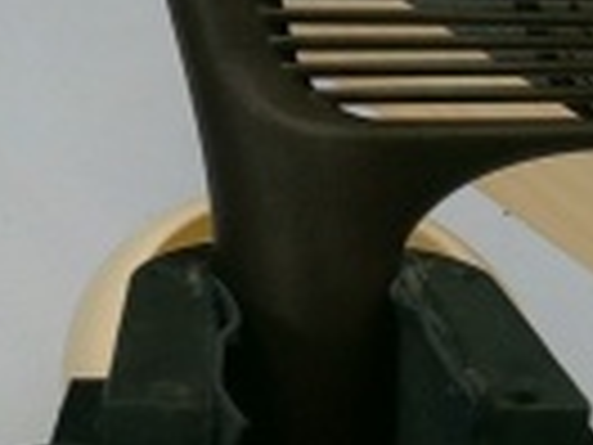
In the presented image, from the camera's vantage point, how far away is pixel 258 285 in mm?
95

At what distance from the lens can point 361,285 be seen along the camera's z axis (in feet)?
0.310

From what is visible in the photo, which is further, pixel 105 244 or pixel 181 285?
pixel 105 244

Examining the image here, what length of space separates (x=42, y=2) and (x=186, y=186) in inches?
5.09

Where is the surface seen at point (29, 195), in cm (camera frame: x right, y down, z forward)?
(-9.7, -1.0, 34.8)

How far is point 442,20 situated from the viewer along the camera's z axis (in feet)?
0.317

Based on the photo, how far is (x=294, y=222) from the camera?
0.305 feet

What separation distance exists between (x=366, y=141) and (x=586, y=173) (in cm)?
35.7

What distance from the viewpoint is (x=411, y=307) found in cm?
9.2

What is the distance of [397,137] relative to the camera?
0.304 feet

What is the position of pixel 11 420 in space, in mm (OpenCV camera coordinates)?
(-85, 59, 284)

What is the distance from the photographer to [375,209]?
0.307 feet

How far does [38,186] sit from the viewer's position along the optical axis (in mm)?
352

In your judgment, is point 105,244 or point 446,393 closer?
point 446,393

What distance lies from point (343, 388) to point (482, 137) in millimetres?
27

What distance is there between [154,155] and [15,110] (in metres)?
0.059

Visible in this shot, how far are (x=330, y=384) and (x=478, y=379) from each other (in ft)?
0.069

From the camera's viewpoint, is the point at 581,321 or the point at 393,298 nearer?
the point at 393,298

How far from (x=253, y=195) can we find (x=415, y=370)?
22 mm

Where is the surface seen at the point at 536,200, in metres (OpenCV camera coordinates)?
(0.098, -0.009, 0.411)

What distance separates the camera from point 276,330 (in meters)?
0.095
